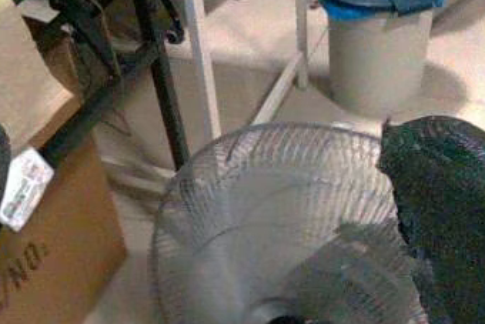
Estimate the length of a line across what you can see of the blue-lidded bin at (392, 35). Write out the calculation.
Real size ≈ 19.9 cm
Edges: (328, 44), (430, 31)
Apparent size = √((430 − 328)² + (44 − 31)²) = 103 px
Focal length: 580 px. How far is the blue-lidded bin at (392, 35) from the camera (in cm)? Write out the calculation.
Depth = focal length × real size ÷ apparent size = 580 × 19.9 ÷ 103 = 112.1 cm
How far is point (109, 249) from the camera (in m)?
1.015
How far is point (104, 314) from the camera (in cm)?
99.7
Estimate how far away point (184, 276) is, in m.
0.614
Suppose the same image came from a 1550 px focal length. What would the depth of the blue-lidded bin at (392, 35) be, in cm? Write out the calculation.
Depth = focal length × real size ÷ apparent size = 1550 × 19.9 ÷ 103 = 299.5 cm
